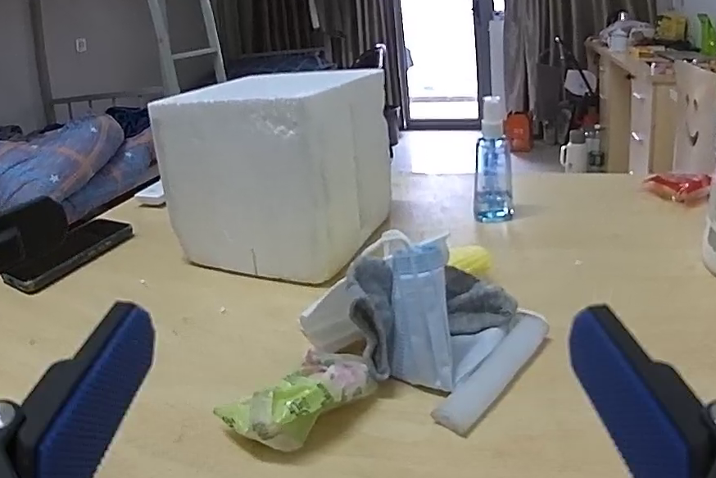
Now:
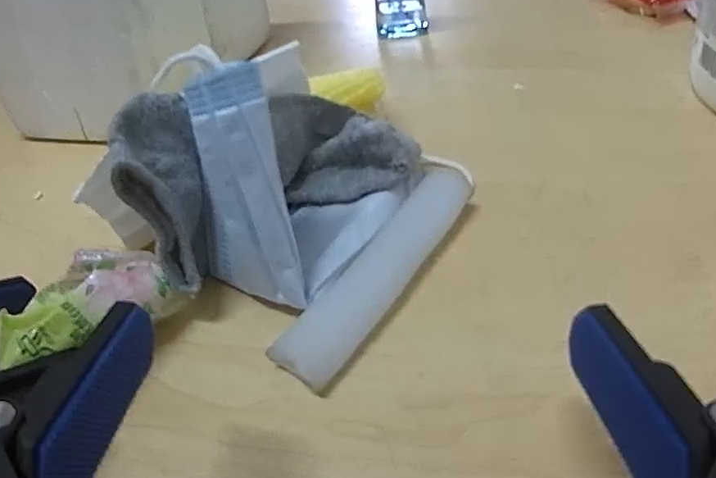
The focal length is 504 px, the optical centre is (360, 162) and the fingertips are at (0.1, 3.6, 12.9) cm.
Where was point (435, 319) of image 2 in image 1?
[527, 400]
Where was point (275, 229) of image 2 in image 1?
[442, 343]
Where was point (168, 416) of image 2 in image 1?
[367, 449]
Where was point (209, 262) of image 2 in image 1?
[391, 363]
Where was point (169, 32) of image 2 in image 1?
[339, 208]
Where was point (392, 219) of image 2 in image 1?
[500, 344]
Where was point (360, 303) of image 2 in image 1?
[483, 389]
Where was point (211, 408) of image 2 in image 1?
[394, 444]
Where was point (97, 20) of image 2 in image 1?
[290, 192]
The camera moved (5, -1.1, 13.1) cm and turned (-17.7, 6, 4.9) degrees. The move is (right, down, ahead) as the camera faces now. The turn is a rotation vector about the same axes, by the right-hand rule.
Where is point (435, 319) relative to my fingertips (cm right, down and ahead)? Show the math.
Match in image 1: (527, 400)
Lens distortion: too large to triangulate
Depth ≈ 17.1 cm
Right of the camera ≈ 2.7 cm
Down from the camera ≈ 5.6 cm
From the fingertips = (right, down, depth) - fingertips = (2.7, 5.6, 17.1) - (0.1, 3.6, 12.9) = (2.6, 2.0, 4.2) cm
Between the fingers? no
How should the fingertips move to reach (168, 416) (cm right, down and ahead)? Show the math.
Match in image 1: (367, 449)
Lens distortion: too large to triangulate
Depth ≈ 14.5 cm
Right of the camera ≈ -6.5 cm
Down from the camera ≈ 8.6 cm
From the fingertips = (right, down, depth) - fingertips = (-6.5, 8.6, 14.5) - (0.1, 3.6, 12.9) = (-6.6, 5.0, 1.6) cm
Between the fingers? no
